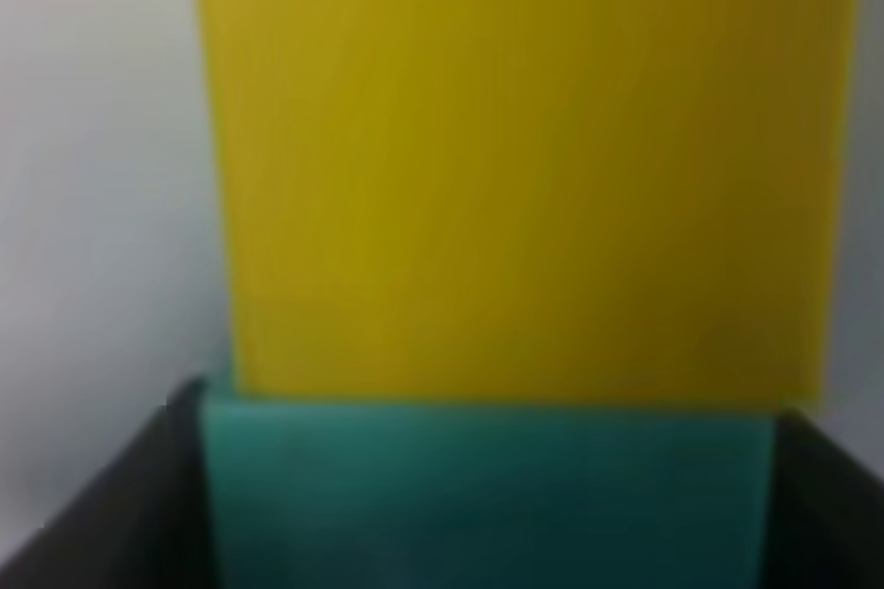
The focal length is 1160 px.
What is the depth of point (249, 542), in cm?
10.0
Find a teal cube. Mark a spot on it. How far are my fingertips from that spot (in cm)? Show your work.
Where the fingertips would meet: at (439, 421), depth ~ 12.0 cm
Teal cube: at (488, 494), depth ~ 9.7 cm
Forward = object depth - fingertip depth = 9.7 - 12.0 = -2.3 cm
Right of the fingertips ~ 0.4 cm
Down from the fingertips ~ 0.0 cm
Total distance = sqrt(forward**2 + right**2 + down**2) = sqrt((-2.3)**2 + 0.4**2 + 0.0**2) = 2.3 cm
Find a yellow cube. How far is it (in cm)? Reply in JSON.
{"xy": [527, 71], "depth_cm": 8.4}
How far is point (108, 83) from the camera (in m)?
0.123
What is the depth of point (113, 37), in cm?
12.1
